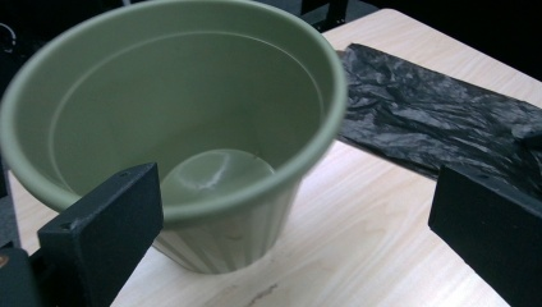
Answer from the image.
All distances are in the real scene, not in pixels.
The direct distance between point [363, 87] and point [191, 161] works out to 313 mm.
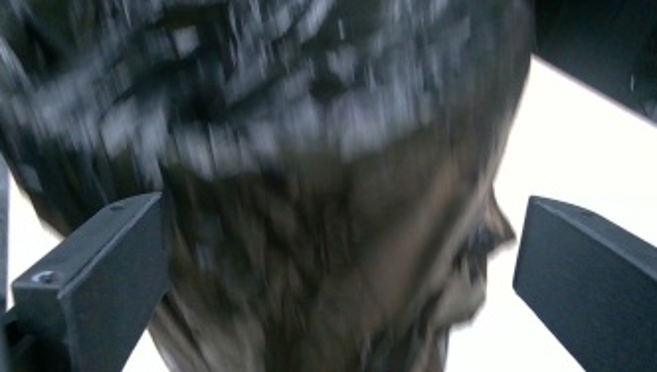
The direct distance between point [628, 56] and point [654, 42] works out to 84 mm.
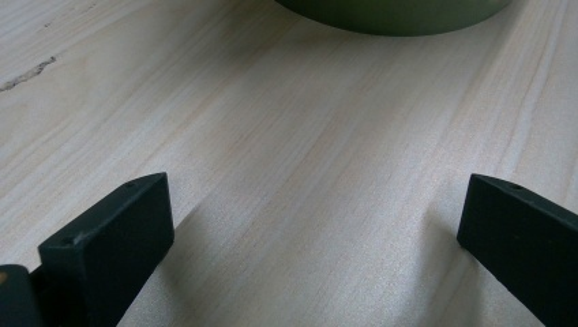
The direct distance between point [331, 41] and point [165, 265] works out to 116 mm.
